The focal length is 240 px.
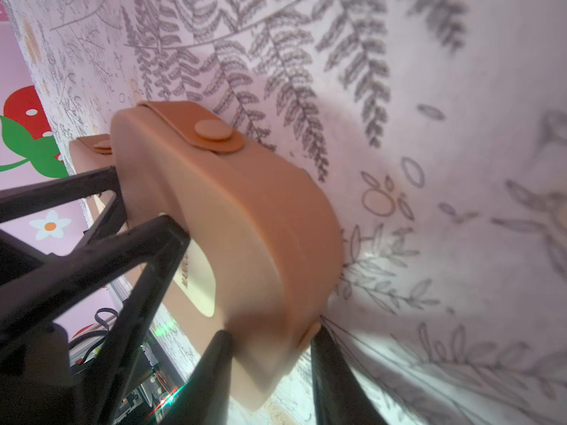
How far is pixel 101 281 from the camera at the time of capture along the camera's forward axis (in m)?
0.07

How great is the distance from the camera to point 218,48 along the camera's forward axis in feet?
0.27

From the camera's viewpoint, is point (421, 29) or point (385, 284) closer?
point (421, 29)

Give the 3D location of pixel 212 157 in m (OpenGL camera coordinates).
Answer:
(-0.022, 0.016, -0.073)

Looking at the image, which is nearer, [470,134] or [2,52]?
[470,134]

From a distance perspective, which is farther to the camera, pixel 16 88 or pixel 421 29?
pixel 16 88

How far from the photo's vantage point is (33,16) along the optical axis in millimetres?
218

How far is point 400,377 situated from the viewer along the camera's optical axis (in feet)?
0.26

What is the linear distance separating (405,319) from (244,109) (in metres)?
0.08

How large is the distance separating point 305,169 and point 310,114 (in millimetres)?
15

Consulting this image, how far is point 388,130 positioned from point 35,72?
464 millimetres

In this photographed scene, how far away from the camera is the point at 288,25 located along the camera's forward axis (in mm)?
62

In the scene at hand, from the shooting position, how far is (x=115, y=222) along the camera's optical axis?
0.430ft

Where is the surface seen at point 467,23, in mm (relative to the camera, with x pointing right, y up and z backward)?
(32, 30, -43)

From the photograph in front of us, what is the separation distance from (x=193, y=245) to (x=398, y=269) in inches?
2.67

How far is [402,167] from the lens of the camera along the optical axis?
0.06 m

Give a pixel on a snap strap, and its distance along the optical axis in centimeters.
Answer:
[214, 135], 7.8 centimeters

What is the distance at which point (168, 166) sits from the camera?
78 millimetres
